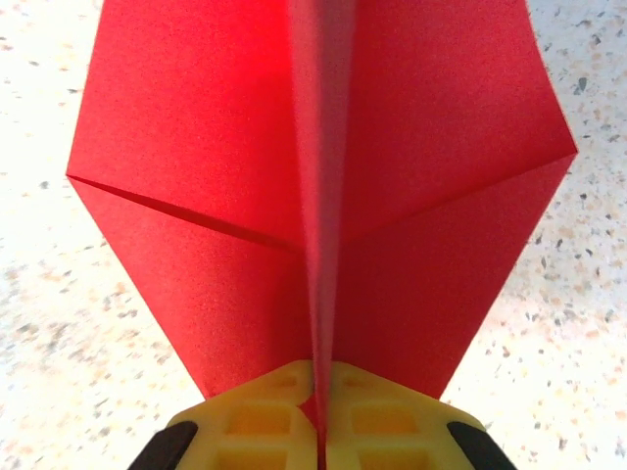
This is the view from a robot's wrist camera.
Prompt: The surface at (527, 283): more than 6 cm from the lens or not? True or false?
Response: True.

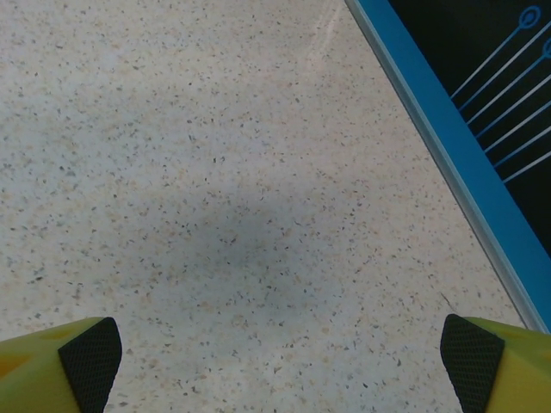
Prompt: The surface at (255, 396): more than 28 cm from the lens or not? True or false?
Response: False.

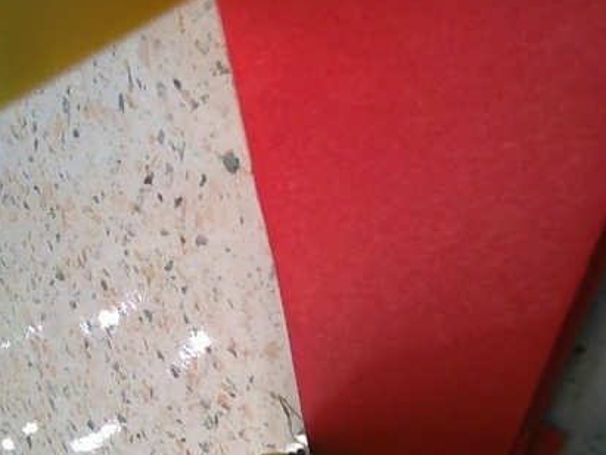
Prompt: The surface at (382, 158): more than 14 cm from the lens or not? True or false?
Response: False.

